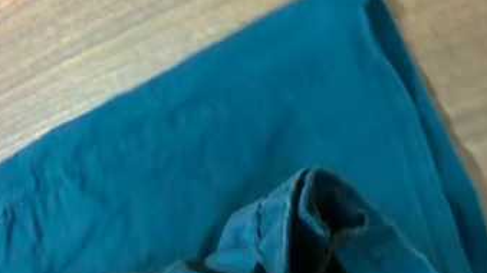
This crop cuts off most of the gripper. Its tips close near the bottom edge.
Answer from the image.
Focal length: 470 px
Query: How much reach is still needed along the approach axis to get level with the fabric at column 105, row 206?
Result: 6.6 inches
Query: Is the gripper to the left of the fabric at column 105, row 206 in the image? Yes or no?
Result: No
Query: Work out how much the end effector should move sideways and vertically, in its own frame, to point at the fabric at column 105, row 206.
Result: Left by 5.1 inches / down by 4.7 inches
